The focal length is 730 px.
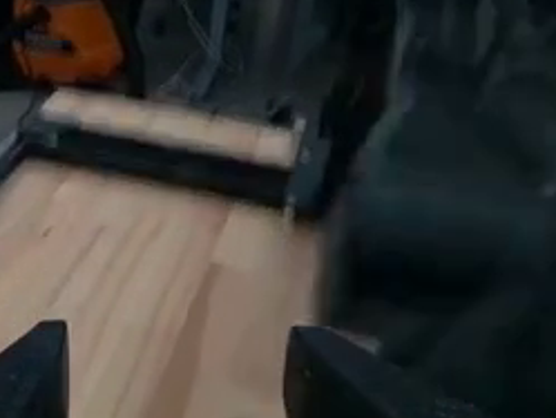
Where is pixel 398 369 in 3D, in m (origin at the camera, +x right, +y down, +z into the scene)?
(0.014, 0.020, 0.093)

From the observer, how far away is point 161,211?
2.508 feet

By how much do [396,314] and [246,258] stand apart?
51.0cm

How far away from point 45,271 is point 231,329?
0.181 metres

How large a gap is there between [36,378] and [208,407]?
0.485 m

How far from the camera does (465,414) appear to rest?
0.081 meters

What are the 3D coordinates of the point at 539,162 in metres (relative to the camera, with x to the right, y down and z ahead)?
(0.084, -0.015, 0.265)

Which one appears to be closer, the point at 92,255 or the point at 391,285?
the point at 391,285

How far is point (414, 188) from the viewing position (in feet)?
0.779

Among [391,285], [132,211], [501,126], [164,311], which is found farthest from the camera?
[132,211]

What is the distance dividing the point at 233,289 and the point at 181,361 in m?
0.110

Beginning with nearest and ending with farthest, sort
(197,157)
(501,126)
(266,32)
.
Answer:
(501,126) → (197,157) → (266,32)

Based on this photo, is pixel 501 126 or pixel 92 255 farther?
pixel 92 255

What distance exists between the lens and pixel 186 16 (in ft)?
11.000

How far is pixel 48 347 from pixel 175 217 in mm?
672

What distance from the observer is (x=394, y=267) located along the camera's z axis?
0.746 feet

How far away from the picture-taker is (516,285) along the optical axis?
22.4 centimetres

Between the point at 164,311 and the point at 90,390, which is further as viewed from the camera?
the point at 164,311

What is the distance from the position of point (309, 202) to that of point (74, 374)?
33.7cm

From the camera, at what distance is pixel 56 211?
0.732 metres

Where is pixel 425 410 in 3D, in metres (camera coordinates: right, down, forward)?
(0.015, 0.021, 0.081)

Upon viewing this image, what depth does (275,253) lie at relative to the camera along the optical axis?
731 millimetres

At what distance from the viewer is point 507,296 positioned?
0.220 metres
